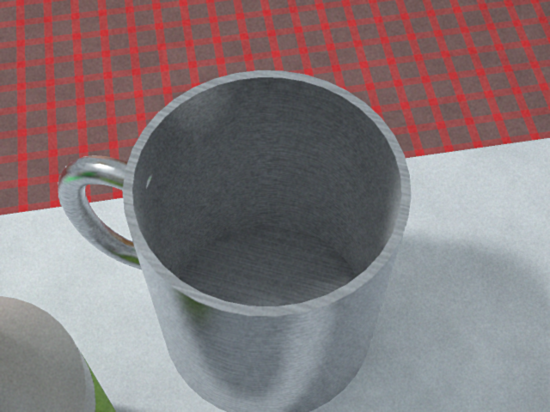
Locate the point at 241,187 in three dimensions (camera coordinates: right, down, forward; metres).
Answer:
(-0.014, -0.008, 0.336)

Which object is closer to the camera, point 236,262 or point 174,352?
point 174,352

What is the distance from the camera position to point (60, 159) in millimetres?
1420

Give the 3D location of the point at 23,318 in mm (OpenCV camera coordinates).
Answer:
(-71, 32, 229)

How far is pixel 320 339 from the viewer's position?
10.14 inches

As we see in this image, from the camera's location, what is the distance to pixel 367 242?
322 millimetres

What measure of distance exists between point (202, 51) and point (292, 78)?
4.273 feet

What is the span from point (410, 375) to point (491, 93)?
4.076 feet

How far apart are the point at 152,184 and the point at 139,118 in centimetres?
120.9

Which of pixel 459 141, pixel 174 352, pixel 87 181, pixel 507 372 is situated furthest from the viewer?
pixel 459 141

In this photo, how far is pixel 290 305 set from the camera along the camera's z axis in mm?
234

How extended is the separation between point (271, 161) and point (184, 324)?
88 millimetres

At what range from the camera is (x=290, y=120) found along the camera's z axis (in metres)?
0.296

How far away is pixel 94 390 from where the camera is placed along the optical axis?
0.798 feet

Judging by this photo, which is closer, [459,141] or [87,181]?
[87,181]

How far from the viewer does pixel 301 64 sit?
1529 millimetres

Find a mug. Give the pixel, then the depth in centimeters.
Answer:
[258, 233], 36.6 centimeters

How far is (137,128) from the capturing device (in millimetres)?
1454
